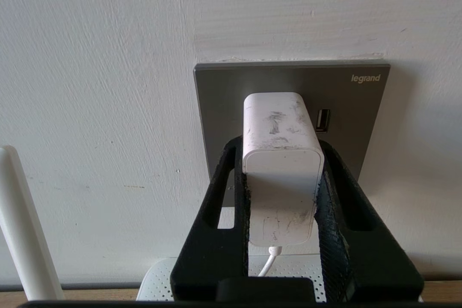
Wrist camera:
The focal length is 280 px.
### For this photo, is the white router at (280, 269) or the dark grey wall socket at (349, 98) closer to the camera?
The dark grey wall socket is in front.

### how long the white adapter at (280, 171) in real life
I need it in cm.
It's 7.2 centimeters long.

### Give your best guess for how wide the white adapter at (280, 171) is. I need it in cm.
Around 3.0 centimeters across.

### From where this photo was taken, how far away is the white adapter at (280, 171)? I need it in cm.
The depth is 10.4 centimeters.

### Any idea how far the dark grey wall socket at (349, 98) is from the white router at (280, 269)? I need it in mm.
My estimate is 138 millimeters.

